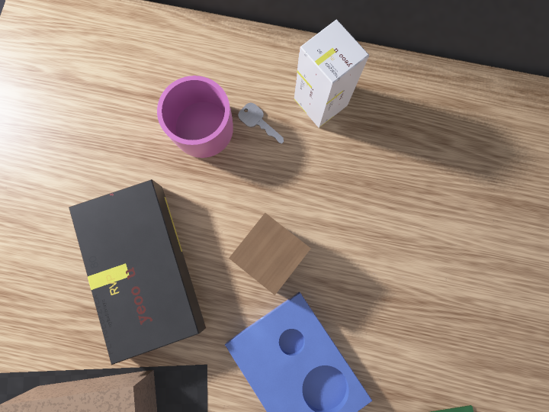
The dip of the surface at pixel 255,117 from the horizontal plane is 1 degree.
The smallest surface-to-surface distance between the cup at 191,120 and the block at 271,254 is 7.8 centimetres.
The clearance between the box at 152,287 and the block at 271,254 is 4.3 centimetres.
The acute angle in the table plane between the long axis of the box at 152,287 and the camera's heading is 19 degrees.
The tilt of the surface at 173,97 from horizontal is 89 degrees.
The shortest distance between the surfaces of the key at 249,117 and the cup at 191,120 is 0.7 centimetres.
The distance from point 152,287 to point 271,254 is 10.4 centimetres.
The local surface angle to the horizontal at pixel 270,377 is 0 degrees.
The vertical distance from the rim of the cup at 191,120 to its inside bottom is 4.3 centimetres.
